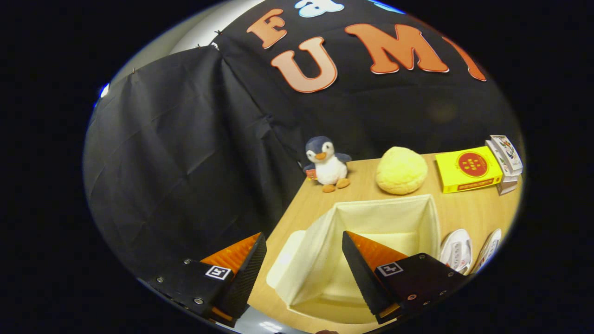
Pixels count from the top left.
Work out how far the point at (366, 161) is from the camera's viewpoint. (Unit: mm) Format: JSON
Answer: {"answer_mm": 678}
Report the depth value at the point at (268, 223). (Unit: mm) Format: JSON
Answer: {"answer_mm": 934}
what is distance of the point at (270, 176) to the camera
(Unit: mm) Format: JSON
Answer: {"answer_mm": 963}
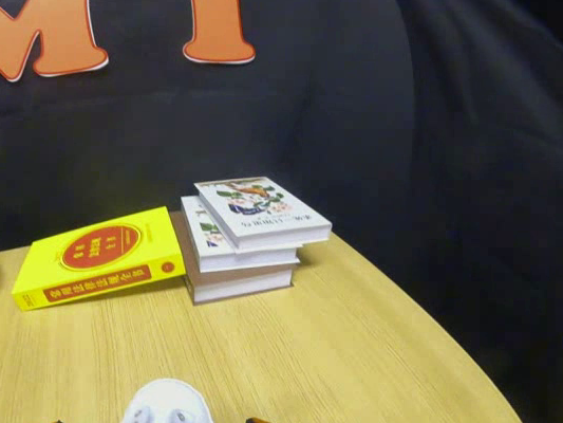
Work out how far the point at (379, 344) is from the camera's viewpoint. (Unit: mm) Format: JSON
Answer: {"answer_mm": 415}
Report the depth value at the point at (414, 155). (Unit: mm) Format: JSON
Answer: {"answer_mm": 902}
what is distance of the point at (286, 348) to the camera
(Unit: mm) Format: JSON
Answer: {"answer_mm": 389}
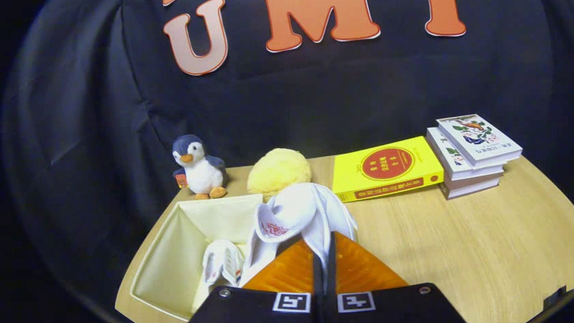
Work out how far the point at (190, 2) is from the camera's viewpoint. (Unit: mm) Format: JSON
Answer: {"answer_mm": 566}
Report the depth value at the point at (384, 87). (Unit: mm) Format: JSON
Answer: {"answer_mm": 616}
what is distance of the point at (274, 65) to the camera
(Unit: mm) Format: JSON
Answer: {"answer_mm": 662}
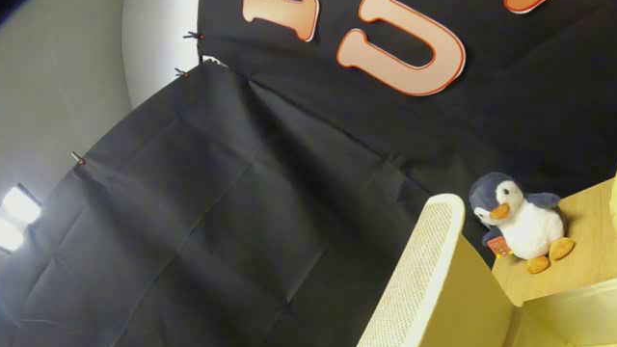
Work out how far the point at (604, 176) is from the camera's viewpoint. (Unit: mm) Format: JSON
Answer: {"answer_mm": 511}
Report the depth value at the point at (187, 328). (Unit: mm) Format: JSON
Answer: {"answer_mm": 721}
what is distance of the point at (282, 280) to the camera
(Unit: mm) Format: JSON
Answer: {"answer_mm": 830}
